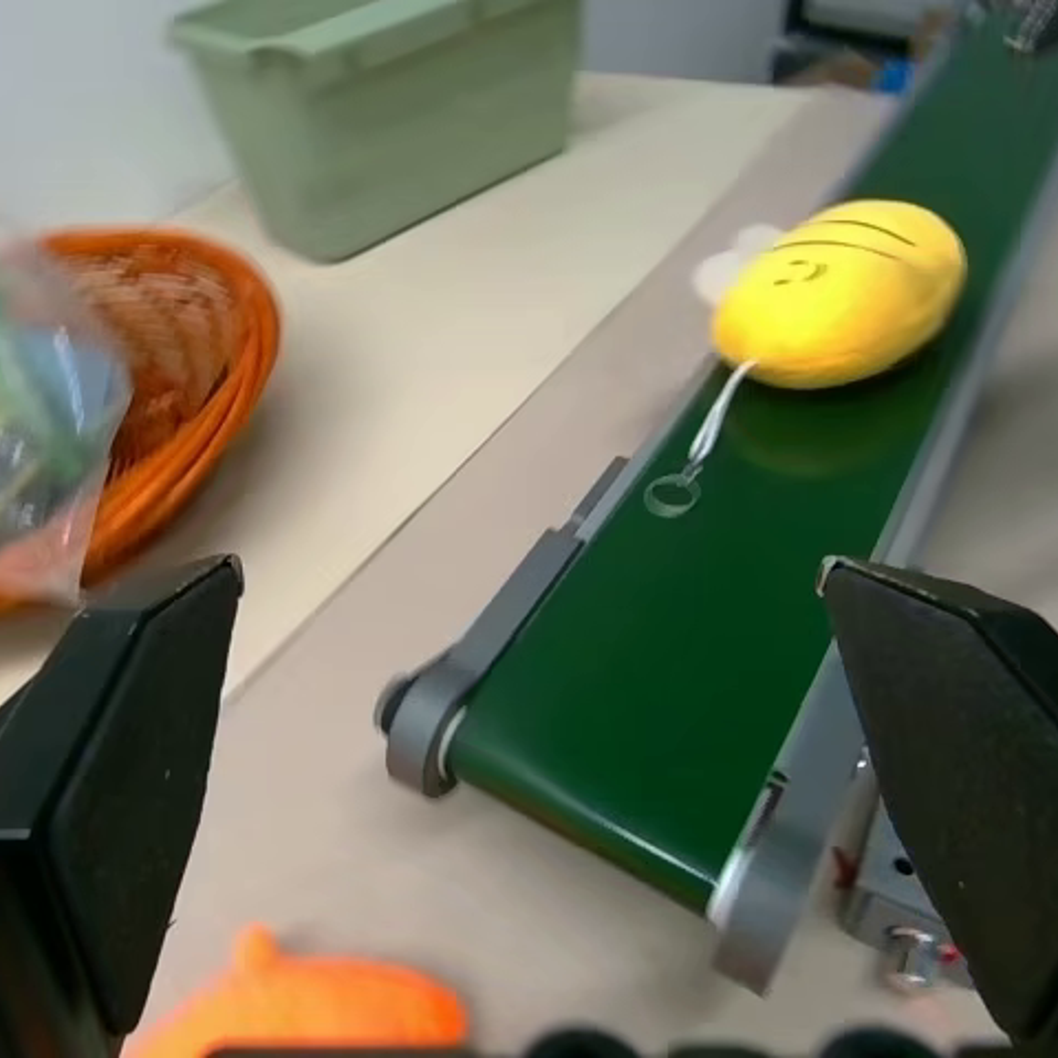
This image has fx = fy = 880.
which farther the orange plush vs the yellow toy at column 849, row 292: The yellow toy
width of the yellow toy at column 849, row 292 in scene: 0.062 m
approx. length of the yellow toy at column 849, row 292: 0.087 m
